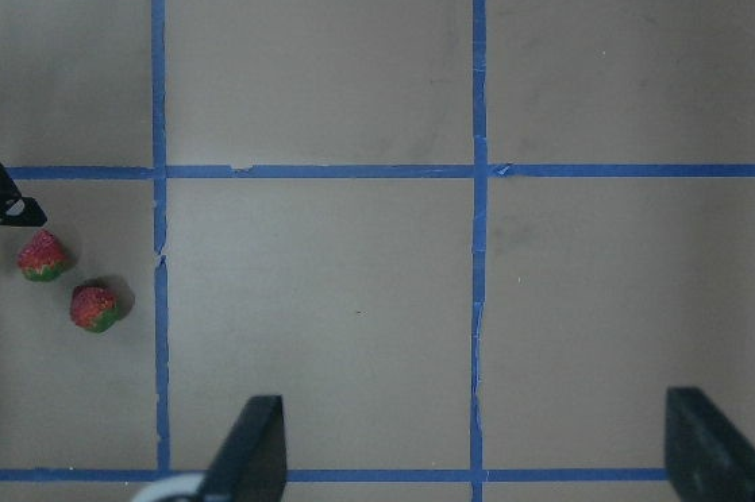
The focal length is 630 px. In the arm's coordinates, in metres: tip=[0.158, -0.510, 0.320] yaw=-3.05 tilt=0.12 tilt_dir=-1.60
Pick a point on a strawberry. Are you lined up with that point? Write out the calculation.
Strawberry: at (41, 259)
Going straight down, the gripper lands at: (438, 263)
Error right in the image ≈ -0.287 m
Error up in the image ≈ 0.011 m
Image right, in the arm's axes = (cos(yaw), sin(yaw)) = (cos(-3.05), sin(-3.05)) = (-0.996, -0.091)
Image up, in the arm's axes = (-sin(yaw), cos(yaw)) = (0.091, -0.996)
Move = error right × image right + error up × image up = -0.287 × (-0.996, -0.091) + 0.011 × (0.091, -0.996) = (0.287, 0.015) m
Goal = tip + move = (0.158, -0.510) + (0.287, 0.015) = (0.445, -0.495) m
Length of the move = √(0.287² + 0.015²) = 0.287 m
Lined up (within 0.02 m)? 0.287 ≥ 0.02, so no
